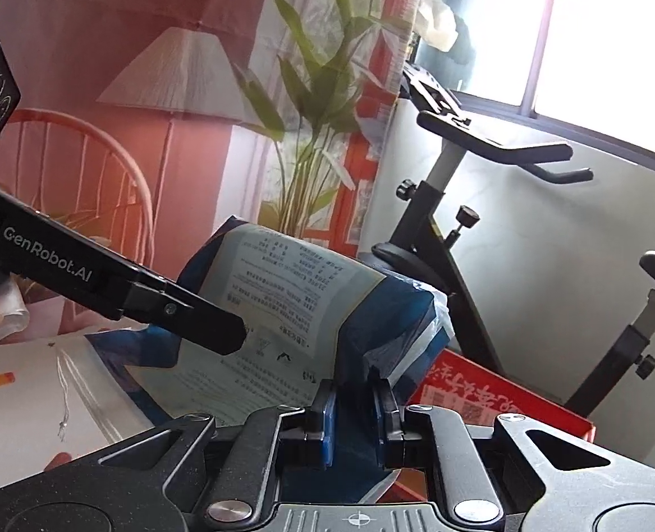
* **the point at x=650, y=380 distance to camera:** 86 centimeters
* **straight-line distance the point at x=462, y=62 to the point at x=516, y=230:** 69 centimeters
* **nearer of the point at x=165, y=243 and the point at x=462, y=62:** the point at x=165, y=243
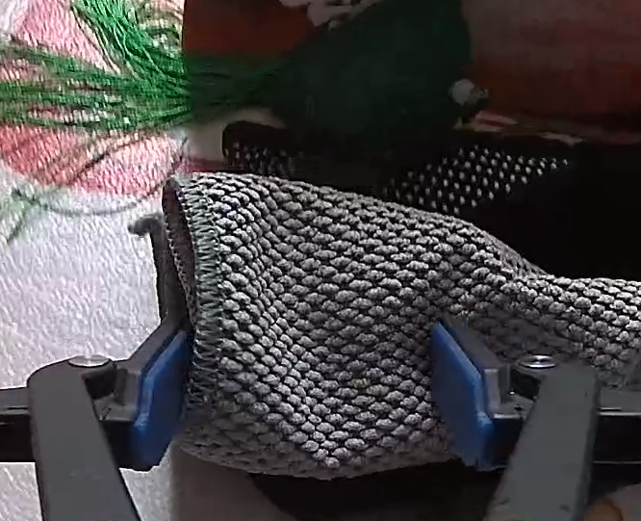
* **the point at x=423, y=494 distance to camera:** 17 centimeters
* **straight-line distance the point at x=477, y=149 to the point at x=108, y=277:** 11 centimeters
* **nearer of the point at x=579, y=391 and the point at x=230, y=259:** the point at x=579, y=391
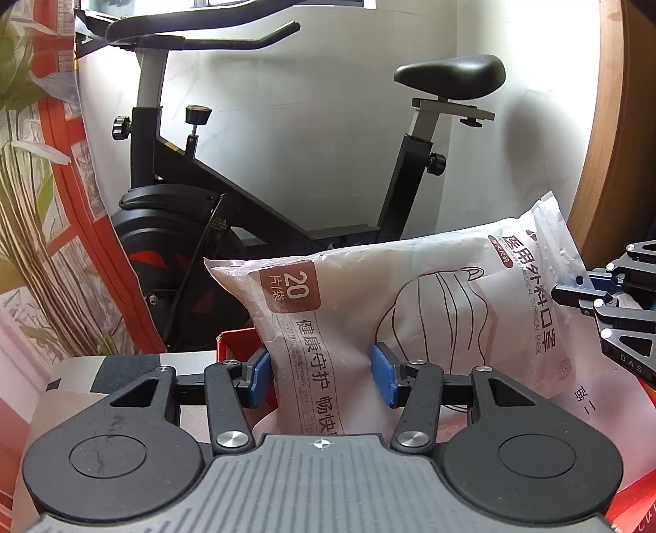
* **the point at x=93, y=202 distance to camera:** 42 centimeters
* **straight-line distance the point at x=499, y=353 to the point at x=532, y=130:** 62 centimeters
* **nearer of the point at x=518, y=278 and the point at x=339, y=154:** the point at x=518, y=278
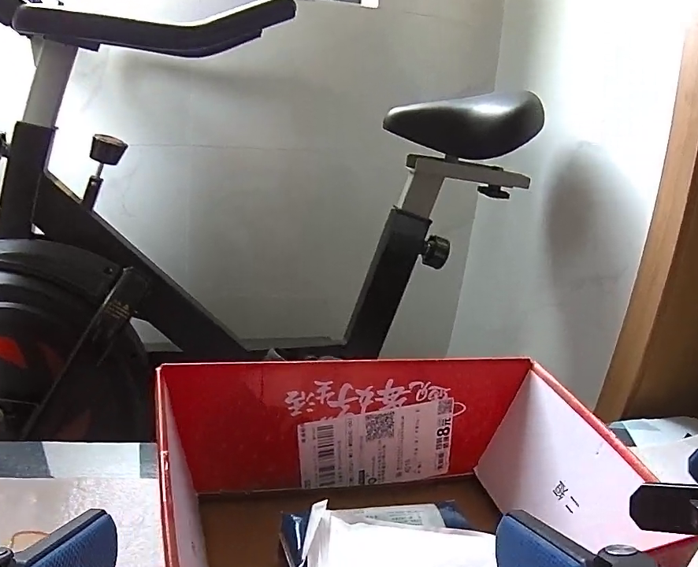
* **the point at x=250, y=227 distance to camera:** 116 centimeters
* **straight-line distance the point at x=4, y=353 to the point at x=569, y=506:** 83 centimeters
* **nearer of the point at x=196, y=61 and the point at x=269, y=294:** the point at x=196, y=61
